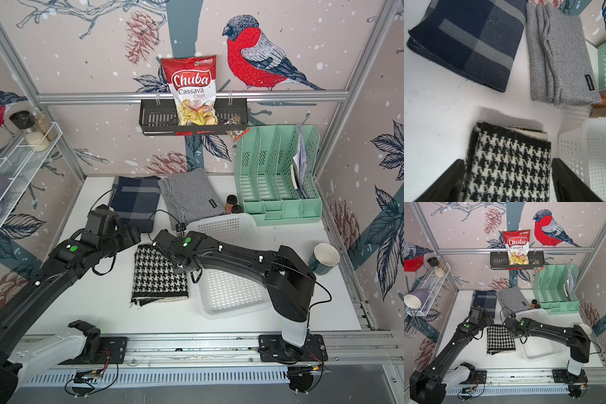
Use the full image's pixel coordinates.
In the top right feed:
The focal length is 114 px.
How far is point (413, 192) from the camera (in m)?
0.197
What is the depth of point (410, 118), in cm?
21.4
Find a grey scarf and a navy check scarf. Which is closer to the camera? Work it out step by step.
Grey scarf: pixel (558, 57), depth ≈ 31.7 cm
Navy check scarf: pixel (467, 43), depth ≈ 26.2 cm
Compare the depths: 26.2 < 31.7
Closer: navy check scarf
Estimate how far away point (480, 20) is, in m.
0.282
